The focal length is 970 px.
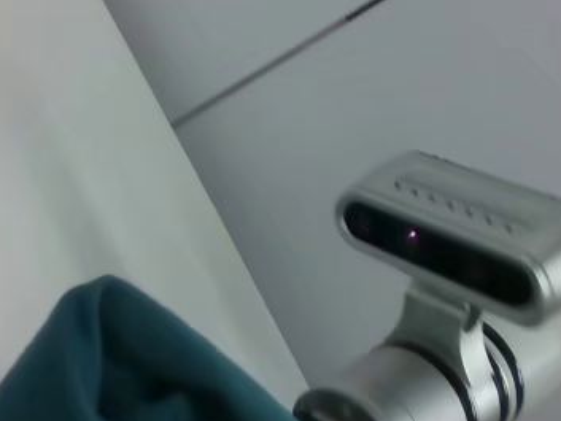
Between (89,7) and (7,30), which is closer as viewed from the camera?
(7,30)

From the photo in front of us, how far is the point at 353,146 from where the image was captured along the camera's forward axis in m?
0.787

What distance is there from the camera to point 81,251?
0.588 m

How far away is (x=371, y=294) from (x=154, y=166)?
211 mm

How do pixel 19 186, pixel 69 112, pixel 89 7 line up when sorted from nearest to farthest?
1. pixel 19 186
2. pixel 69 112
3. pixel 89 7

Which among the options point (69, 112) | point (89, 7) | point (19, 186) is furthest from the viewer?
point (89, 7)

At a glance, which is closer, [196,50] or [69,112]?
[69,112]

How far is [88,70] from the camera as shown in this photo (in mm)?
713

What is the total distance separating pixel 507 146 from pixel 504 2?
10.7 cm

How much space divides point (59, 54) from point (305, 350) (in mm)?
324

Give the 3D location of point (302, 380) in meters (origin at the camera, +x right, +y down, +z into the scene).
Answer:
(0.018, 0.140, 0.794)

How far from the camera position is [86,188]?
2.059 feet

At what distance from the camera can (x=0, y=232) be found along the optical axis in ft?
1.716

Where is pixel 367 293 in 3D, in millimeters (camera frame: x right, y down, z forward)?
(72, 68, 806)

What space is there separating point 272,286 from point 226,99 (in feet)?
0.536

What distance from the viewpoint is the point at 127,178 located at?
68.8 cm

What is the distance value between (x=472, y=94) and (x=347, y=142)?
0.103 metres

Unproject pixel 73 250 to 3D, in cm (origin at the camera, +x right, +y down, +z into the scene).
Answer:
(-12.5, 2.4, 57.8)

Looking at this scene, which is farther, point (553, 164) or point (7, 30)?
point (553, 164)

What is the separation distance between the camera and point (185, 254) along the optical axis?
27.97 inches

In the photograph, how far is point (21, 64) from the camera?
0.630m

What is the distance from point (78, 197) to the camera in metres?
0.614

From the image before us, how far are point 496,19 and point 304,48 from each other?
0.483 ft
